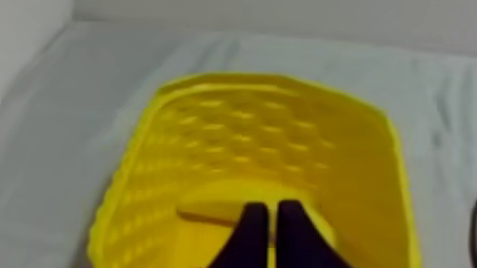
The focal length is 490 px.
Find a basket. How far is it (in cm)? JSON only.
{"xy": [254, 180], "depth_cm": 44.2}
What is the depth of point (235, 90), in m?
0.404
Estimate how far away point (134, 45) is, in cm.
68.7
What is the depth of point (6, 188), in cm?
43.8
